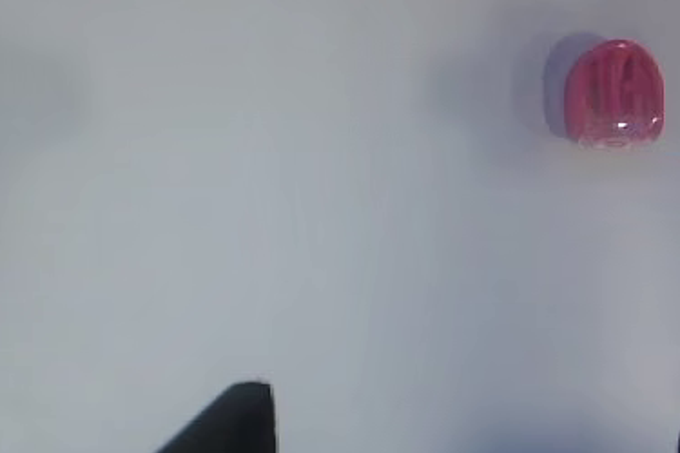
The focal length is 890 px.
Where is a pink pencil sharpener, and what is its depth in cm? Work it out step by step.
Position in the image: (613, 95)
Endpoints: (613, 40), (613, 145)
Size in the image = 145 - 40 = 105 px
True size ≈ 4.1 cm
Distance from the camera = focal length * true size / size in the image = 890 * 4.1 / 105 = 34.8 cm
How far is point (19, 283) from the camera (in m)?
0.313
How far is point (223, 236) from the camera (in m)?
0.327
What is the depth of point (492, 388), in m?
0.347
